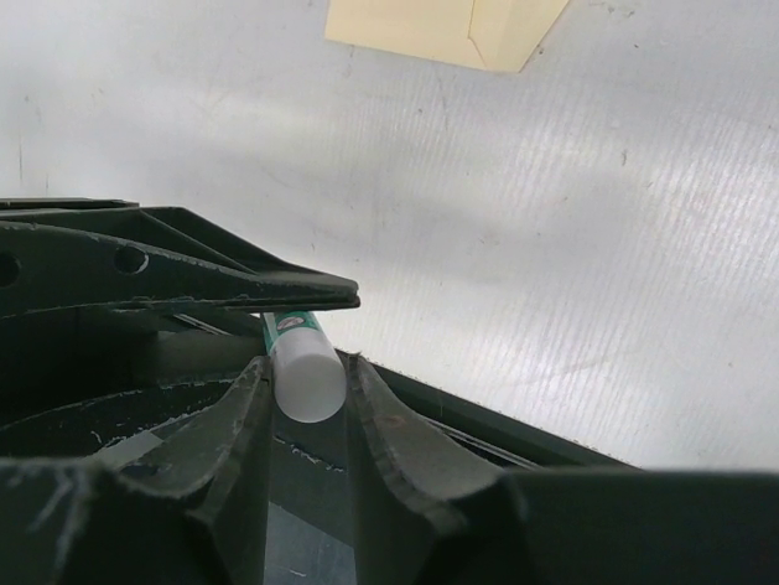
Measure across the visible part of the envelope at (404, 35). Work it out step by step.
Real size ≈ 13.3 cm
Edge pixels: (326, 35), (544, 35)
Apparent size = 544 - 326 = 218 px
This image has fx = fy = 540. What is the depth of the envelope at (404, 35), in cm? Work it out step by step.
Distance = focal length * real size / apparent size = 540 * 13.3 / 218 = 32.9 cm
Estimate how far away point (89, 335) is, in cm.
16.9
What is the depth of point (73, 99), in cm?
47.6
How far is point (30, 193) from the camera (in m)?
0.54
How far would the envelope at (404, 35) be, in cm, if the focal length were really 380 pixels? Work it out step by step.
Distance = focal length * real size / apparent size = 380 * 13.3 / 218 = 23.2 cm
